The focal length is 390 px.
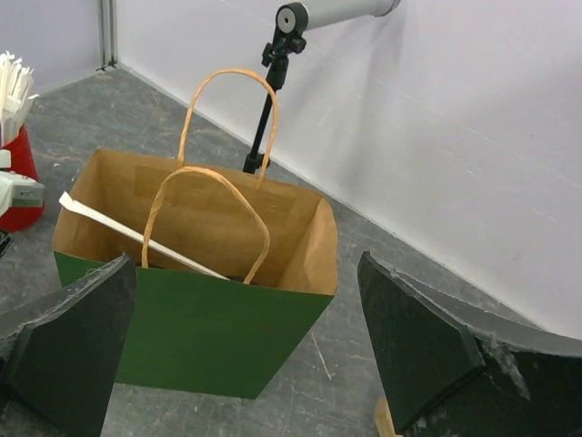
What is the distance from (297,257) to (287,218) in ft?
0.144

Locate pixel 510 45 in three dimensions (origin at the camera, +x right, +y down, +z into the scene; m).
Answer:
(0.296, -0.235, 0.564)

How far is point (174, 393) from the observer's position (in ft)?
1.533

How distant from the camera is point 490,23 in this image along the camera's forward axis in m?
0.561

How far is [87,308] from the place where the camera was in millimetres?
100

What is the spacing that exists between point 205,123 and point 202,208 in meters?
0.514

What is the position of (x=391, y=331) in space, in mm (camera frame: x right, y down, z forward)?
(29, 33, 119)

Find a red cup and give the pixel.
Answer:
[24,168]

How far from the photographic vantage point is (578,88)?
1.822ft

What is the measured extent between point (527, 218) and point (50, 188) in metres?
0.781

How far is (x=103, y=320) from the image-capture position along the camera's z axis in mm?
111

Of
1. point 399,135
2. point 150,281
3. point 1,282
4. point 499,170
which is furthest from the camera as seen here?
point 399,135

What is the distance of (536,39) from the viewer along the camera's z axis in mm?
548

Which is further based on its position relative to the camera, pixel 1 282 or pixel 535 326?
pixel 535 326

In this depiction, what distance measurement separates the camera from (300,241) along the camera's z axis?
1.377 feet

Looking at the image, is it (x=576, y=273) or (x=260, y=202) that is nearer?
(x=260, y=202)

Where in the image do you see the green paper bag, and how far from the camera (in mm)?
[204,323], 334 mm

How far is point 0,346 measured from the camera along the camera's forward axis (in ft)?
0.212

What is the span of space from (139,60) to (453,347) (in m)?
0.993
